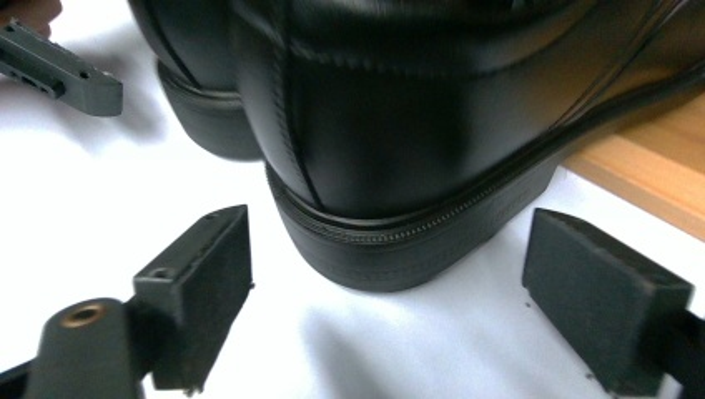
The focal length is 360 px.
From the viewpoint of this photo, the surface at (682, 270) is 12 centimetres away.
The 3D distance between the surface at (524, 142) and the surface at (260, 183) comes to 11 centimetres.
Looking through the camera, the surface at (29, 310) is about 15 centimetres away.
The estimated depth of the surface at (260, 183) from the camera is 17 centimetres.
From where the picture was taken, the surface at (411, 356) is about 12 centimetres away.
The image puts the surface at (524, 142) at a depth of 10 centimetres.
